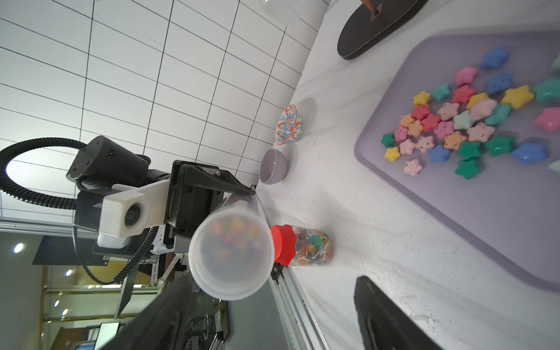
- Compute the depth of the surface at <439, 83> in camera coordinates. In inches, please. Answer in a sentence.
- Measured from the camera, the surface at <439, 83> is 11.9in away.
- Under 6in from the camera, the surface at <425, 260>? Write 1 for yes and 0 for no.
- 0
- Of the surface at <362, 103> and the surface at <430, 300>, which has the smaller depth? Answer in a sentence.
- Out of the surface at <362, 103> and the surface at <430, 300>, closest to the camera is the surface at <430, 300>.
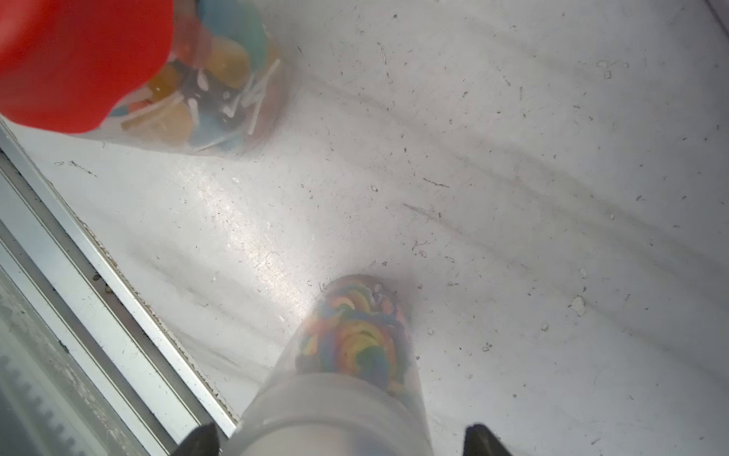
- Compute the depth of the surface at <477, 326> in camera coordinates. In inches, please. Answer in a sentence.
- Measured from the camera, the surface at <477, 326> is 7.6in away.
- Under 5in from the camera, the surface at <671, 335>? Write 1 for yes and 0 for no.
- 0
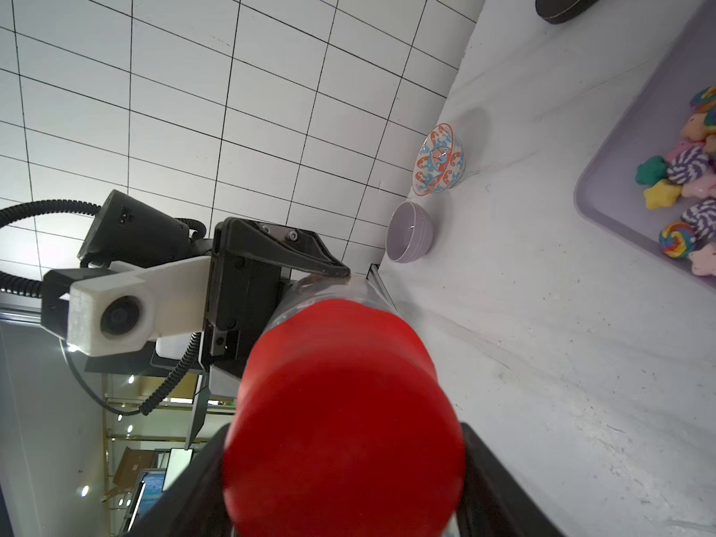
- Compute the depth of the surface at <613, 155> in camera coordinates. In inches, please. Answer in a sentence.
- Measured from the camera, the surface at <613, 155> is 12.5in away.
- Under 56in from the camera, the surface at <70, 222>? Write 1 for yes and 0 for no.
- 1
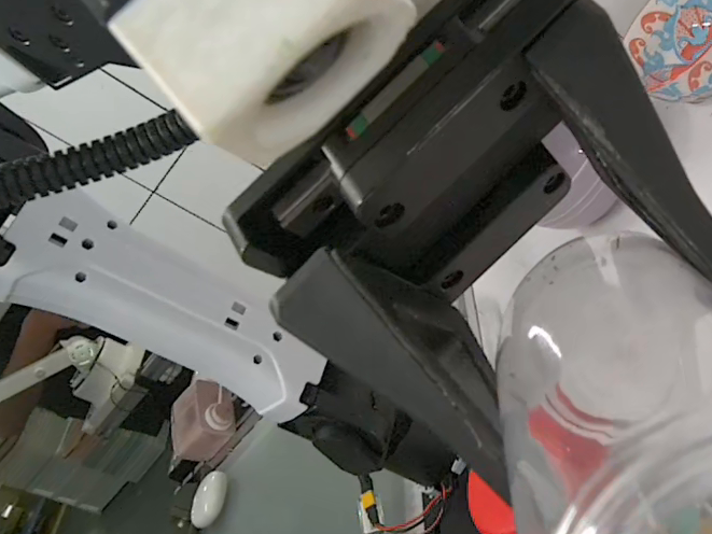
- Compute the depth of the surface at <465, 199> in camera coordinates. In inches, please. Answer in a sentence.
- Measured from the camera, the surface at <465, 199> is 7.5in away.
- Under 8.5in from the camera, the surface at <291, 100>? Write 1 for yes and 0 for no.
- 1
